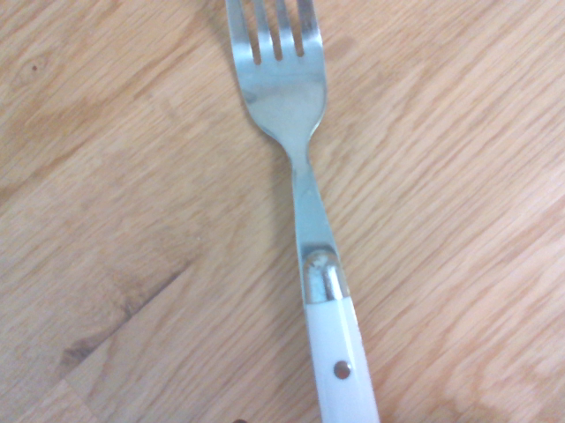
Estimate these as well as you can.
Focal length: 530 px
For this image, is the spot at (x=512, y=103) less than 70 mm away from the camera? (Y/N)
N.
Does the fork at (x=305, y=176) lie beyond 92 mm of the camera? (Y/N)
Y.
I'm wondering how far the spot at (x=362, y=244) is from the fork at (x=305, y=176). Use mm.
~27 mm.
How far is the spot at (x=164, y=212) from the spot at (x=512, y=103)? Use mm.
~110 mm.
